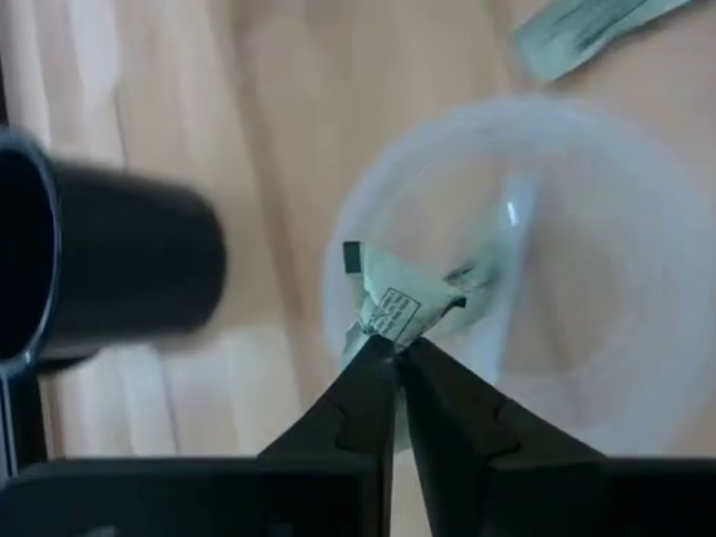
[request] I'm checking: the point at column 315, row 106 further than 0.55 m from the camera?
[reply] nope
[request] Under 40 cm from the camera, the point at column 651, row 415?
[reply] yep
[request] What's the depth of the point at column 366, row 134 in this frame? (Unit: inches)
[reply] approximately 8.4 in
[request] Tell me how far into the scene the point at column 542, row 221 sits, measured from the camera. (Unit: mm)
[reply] approximately 174 mm
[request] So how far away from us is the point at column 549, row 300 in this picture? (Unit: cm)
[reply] approximately 17.3 cm
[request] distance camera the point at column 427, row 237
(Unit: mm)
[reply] approximately 196 mm
